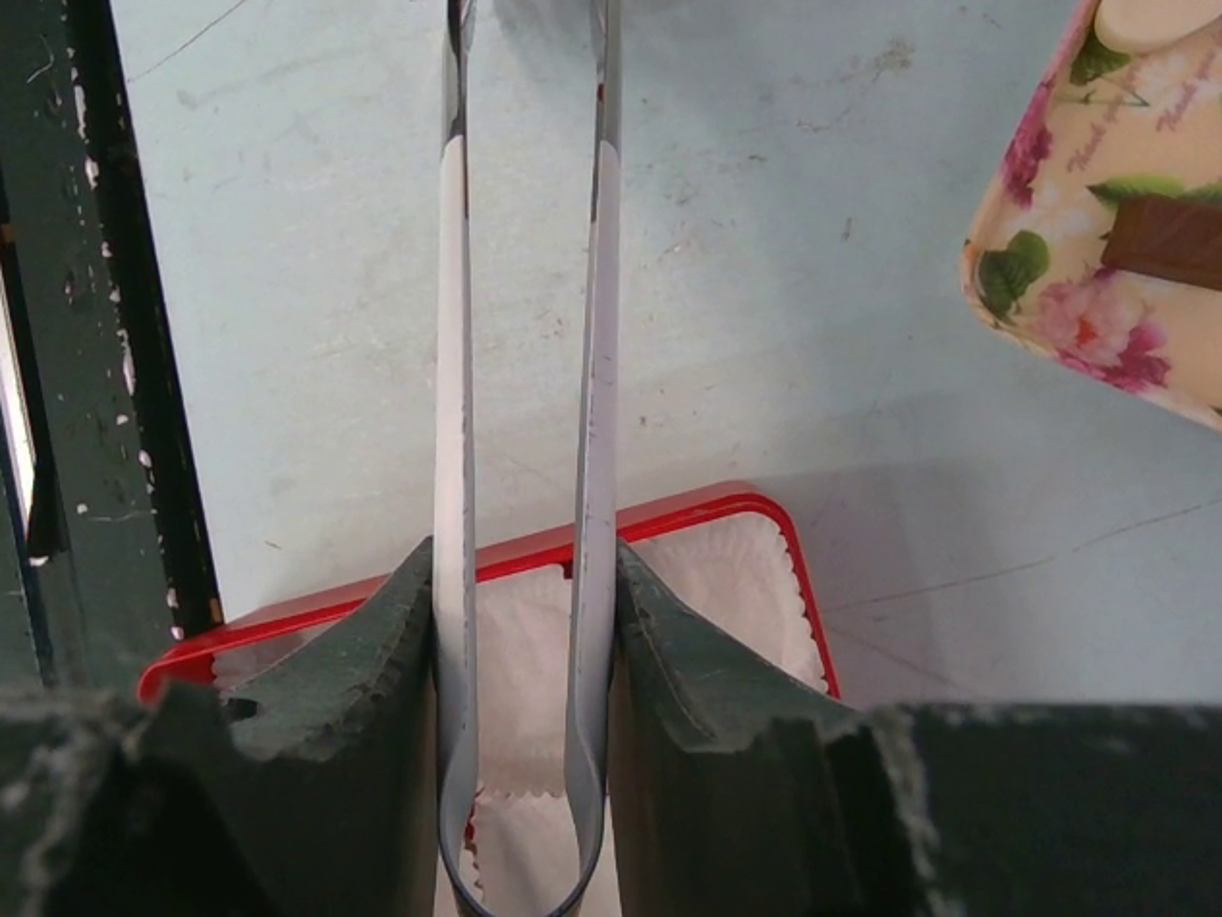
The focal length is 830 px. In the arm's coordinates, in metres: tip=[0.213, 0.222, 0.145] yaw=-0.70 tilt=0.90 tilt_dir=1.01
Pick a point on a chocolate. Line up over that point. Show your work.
Chocolate: pixel (1182, 240)
Going straight down, the gripper lands at: (597, 506)
Error right in the image ≈ 0.171 m
Error up in the image ≈ 0.077 m
Image right, in the arm's axes = (cos(yaw), sin(yaw)) = (cos(-0.70), sin(-0.70)) = (0.765, -0.644)
Image up, in the arm's axes = (-sin(yaw), cos(yaw)) = (0.644, 0.765)
Move = error right × image right + error up × image up = 0.171 × (0.765, -0.644) + 0.077 × (0.644, 0.765) = (0.180, -0.051) m
New position = tip + move = (0.213, 0.222) + (0.180, -0.051) = (0.393, 0.171) m
Distance to move = √(0.180² + (-0.051)²) = 0.187 m
Already lined up (within 0.02 m)? 0.187 ≥ 0.02, so no
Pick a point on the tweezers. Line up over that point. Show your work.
Tweezers: pixel (601, 583)
Going straight down, the gripper lands at: (597, 506)
Error right in the image ≈ 0.017 m
Error up in the image ≈ 0.000 m
Image right, in the arm's axes = (cos(yaw), sin(yaw)) = (cos(-0.70), sin(-0.70)) = (0.765, -0.644)
Image up, in the arm's axes = (-sin(yaw), cos(yaw)) = (0.644, 0.765)
Move = error right × image right + error up × image up = 0.017 × (0.765, -0.644) + 0.000 × (0.644, 0.765) = (0.013, -0.011) m
New position = tip + move = (0.213, 0.222) + (0.013, -0.011) = (0.226, 0.211) m
Distance to move = √(0.013² + (-0.011)²) = 0.017 m
Already lined up (within 0.02 m)? 0.017 < 0.02, so yes
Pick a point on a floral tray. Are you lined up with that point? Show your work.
Floral tray: pixel (1176, 120)
Going straight down, the gripper lands at: (597, 506)
Error right in the image ≈ 0.177 m
Error up in the image ≈ 0.116 m
Image right, in the arm's axes = (cos(yaw), sin(yaw)) = (cos(-0.70), sin(-0.70)) = (0.765, -0.644)
Image up, in the arm's axes = (-sin(yaw), cos(yaw)) = (0.644, 0.765)
Move = error right × image right + error up × image up = 0.177 × (0.765, -0.644) + 0.116 × (0.644, 0.765) = (0.210, -0.025) m
New position = tip + move = (0.213, 0.222) + (0.210, -0.025) = (0.423, 0.197) m
Distance to move = √(0.210² + (-0.025)²) = 0.211 m
Lined up (within 0.02 m)? 0.211 ≥ 0.02, so no
